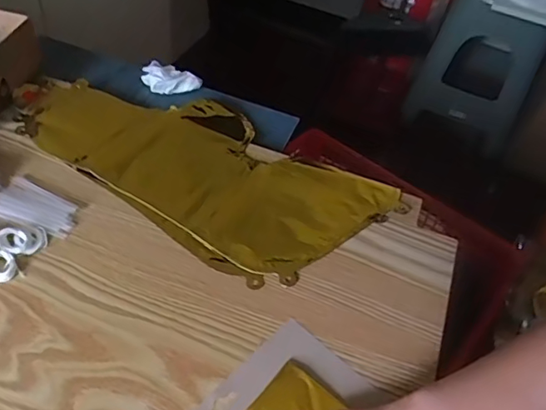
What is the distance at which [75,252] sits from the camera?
47.3 centimetres

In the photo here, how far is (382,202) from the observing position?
22.12 inches

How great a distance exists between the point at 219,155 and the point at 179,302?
0.642ft

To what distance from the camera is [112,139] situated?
0.574 metres

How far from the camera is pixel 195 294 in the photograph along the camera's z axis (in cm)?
45.8

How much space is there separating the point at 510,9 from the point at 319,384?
5.537 ft

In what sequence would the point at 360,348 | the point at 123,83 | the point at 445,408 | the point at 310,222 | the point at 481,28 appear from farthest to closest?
the point at 481,28
the point at 123,83
the point at 310,222
the point at 360,348
the point at 445,408

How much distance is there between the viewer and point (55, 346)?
0.409 m

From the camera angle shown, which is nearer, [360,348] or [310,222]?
[360,348]

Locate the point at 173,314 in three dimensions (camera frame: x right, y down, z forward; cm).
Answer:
(-8.6, 9.5, 44.3)

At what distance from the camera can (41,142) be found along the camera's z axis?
1.853 feet

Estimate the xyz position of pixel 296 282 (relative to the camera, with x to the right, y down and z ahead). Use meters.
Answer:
(0.022, 0.071, 0.480)

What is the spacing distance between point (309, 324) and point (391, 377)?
79mm

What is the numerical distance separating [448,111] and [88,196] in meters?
1.786

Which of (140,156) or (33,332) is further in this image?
(140,156)

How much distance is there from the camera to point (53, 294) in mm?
440

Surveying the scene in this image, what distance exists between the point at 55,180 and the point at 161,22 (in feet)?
3.433

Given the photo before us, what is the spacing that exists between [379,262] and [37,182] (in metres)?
0.358

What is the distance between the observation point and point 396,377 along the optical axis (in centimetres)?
42.9

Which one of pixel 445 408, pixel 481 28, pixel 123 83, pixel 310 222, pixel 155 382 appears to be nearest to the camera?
pixel 445 408

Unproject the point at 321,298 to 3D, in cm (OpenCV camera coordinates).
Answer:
(4.4, 8.5, 47.4)

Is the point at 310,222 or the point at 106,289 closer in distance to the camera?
the point at 106,289

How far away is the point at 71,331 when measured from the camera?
0.420 m
